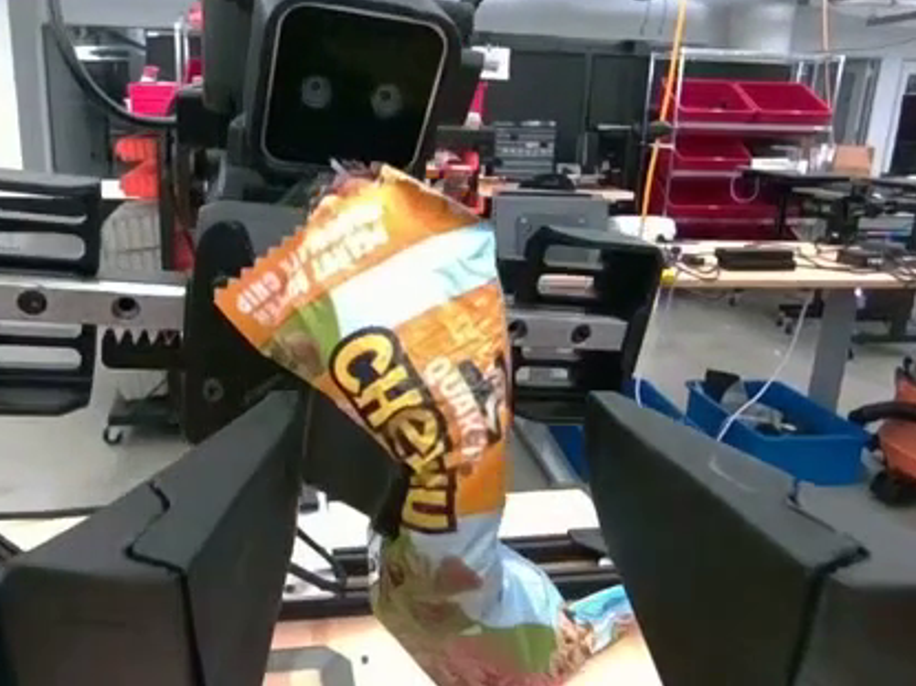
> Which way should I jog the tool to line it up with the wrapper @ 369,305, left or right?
Left.
